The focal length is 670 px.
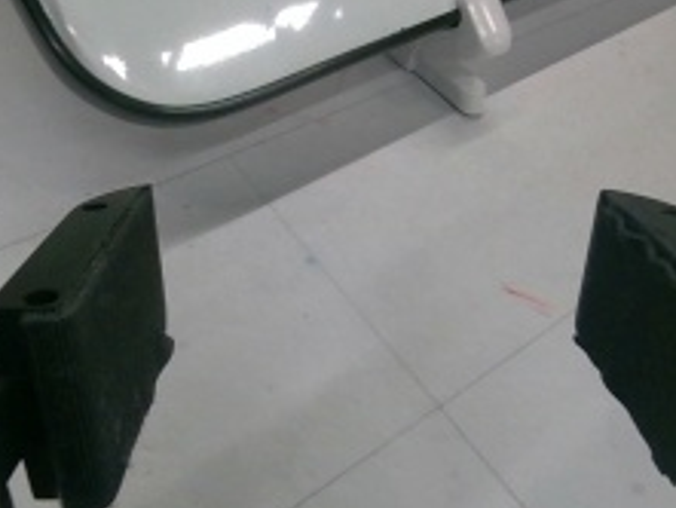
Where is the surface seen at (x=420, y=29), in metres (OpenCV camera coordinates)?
(0.023, -0.062, 0.188)

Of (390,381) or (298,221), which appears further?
(298,221)

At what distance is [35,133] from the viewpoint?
0.190 metres

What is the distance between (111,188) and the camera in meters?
0.181

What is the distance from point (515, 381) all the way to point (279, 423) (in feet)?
0.191

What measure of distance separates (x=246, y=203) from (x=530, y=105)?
0.105 metres

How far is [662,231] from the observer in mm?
92

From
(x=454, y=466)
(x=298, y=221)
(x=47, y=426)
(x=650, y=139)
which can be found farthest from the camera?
(x=650, y=139)

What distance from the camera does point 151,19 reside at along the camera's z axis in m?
0.151

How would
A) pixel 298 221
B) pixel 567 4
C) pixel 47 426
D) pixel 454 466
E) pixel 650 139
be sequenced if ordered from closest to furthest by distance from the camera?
pixel 47 426
pixel 454 466
pixel 298 221
pixel 650 139
pixel 567 4

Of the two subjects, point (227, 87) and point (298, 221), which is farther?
point (298, 221)

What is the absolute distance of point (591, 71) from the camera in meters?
0.241

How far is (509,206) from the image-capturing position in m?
0.196

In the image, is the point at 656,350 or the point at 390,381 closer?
the point at 656,350

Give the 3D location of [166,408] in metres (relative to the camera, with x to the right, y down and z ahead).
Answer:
(-0.038, 0.034, 0.143)

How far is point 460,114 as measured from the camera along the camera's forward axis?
0.715 ft

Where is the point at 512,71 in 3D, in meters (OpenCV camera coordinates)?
(0.060, -0.063, 0.235)

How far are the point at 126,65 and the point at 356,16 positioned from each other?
62 mm

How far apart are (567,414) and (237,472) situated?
0.078 metres

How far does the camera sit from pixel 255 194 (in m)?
0.186

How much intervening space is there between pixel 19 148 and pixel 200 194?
5.2cm

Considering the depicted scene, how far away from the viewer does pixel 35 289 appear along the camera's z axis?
0.256 ft

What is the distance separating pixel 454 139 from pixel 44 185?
0.395 ft
